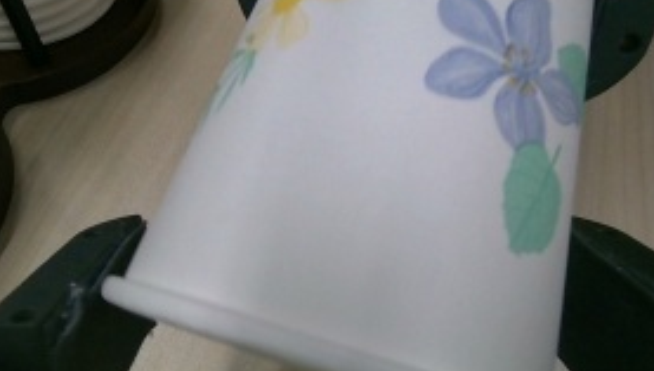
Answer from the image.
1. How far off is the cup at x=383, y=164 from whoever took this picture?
About 2.1 inches
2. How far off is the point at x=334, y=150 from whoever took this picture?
About 2.1 inches
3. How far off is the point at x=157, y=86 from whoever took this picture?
About 7.5 inches
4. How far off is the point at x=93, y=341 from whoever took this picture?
About 2.7 inches
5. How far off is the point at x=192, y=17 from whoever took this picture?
About 8.4 inches
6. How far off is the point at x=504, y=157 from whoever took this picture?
About 2.2 inches
